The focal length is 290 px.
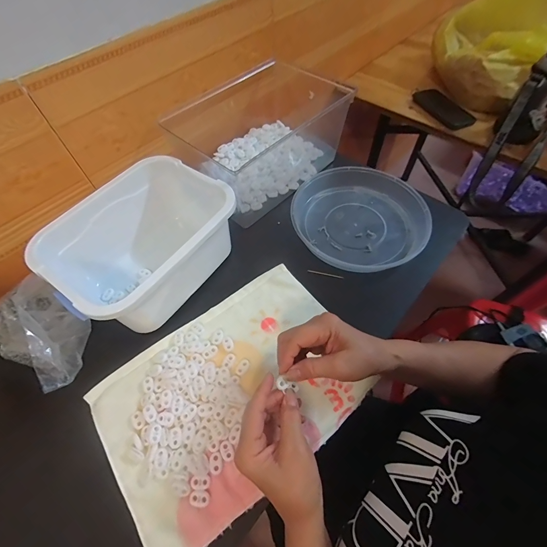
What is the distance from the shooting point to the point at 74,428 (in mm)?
469

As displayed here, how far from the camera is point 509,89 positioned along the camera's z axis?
2.307 feet

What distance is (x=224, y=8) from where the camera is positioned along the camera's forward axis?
494mm

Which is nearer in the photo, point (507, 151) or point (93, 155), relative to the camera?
point (93, 155)

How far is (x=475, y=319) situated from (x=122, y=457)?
31.64 inches

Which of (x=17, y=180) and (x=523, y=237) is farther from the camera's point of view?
(x=523, y=237)

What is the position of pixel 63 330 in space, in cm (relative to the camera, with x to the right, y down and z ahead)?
(-30.3, 8.2, 42.1)

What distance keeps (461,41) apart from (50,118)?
101.1cm

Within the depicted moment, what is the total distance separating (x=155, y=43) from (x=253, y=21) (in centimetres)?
21.9

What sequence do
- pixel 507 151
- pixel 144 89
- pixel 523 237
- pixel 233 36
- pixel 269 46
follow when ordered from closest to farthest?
1. pixel 144 89
2. pixel 233 36
3. pixel 269 46
4. pixel 507 151
5. pixel 523 237

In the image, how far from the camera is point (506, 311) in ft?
2.417

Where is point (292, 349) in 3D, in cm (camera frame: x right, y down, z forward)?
(2.0, 8.2, 31.3)

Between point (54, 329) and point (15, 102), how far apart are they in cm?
29.5

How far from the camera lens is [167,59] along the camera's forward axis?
1.506ft

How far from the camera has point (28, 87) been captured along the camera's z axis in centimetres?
36.3

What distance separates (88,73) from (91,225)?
207 mm

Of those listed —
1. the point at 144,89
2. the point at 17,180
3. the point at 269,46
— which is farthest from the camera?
the point at 269,46

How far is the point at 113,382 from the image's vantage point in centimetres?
40.0

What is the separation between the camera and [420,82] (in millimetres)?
923

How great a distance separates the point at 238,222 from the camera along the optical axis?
1.793 ft

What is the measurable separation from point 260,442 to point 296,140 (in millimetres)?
602

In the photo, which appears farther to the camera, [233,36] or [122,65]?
[233,36]

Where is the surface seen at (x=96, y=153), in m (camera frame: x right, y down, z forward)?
(-0.282, -0.192, 0.464)
